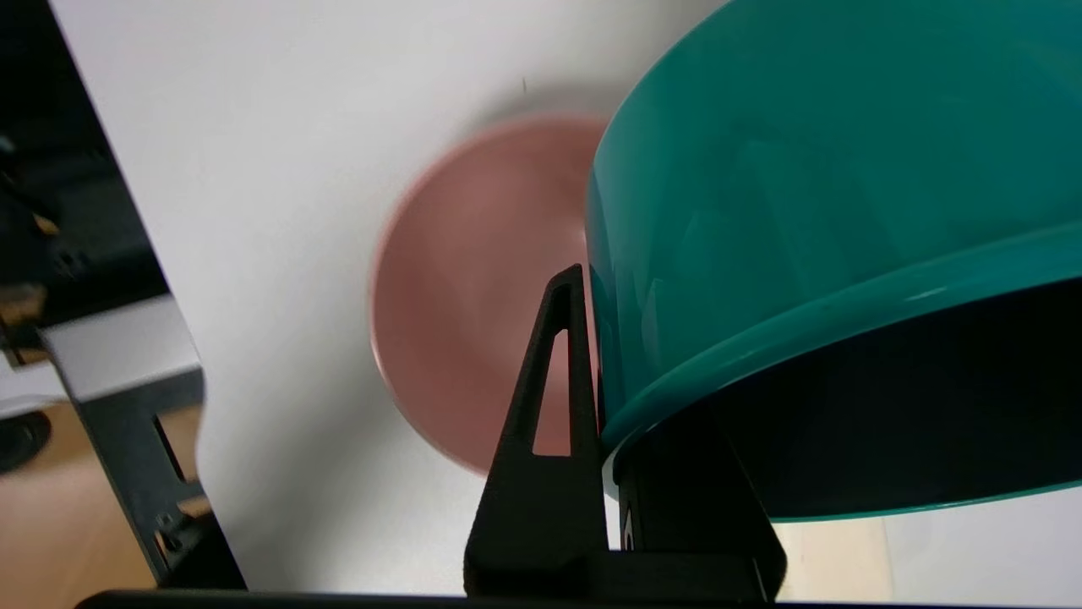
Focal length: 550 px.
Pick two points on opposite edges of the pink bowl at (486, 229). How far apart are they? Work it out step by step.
Real size ≈ 13.1 cm
Opposite edges: (404, 415), (548, 116)
Apparent size = sqrt((548 - 404)^2 + (415 - 116)^2) = 332 px
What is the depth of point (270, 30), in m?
0.26
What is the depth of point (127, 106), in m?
0.26
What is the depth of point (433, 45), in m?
0.26
